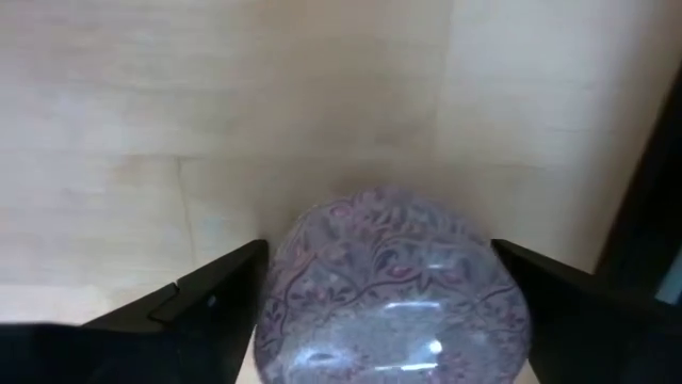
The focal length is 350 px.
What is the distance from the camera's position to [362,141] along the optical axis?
9.9cm

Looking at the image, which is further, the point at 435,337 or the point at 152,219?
the point at 152,219

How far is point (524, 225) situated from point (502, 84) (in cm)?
4.7

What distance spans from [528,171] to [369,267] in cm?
6.4

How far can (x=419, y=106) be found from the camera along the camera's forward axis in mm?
96

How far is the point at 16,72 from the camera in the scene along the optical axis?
87 millimetres

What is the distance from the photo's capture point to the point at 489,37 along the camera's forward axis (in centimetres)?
9.0

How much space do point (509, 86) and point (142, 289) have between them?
0.132 meters

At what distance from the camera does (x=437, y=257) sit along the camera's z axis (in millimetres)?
76

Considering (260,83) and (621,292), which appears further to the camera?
(260,83)

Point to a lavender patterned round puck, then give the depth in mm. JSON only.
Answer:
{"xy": [394, 288], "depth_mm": 74}

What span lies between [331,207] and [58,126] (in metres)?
0.078

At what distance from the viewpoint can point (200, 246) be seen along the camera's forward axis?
110mm

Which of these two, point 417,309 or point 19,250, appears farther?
point 19,250

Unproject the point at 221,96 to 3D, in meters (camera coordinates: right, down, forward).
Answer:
(-0.033, -0.026, 0.092)

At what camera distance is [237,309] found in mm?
84

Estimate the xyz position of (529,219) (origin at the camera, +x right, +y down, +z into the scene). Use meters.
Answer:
(0.061, 0.008, 0.113)

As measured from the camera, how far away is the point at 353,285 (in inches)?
2.95
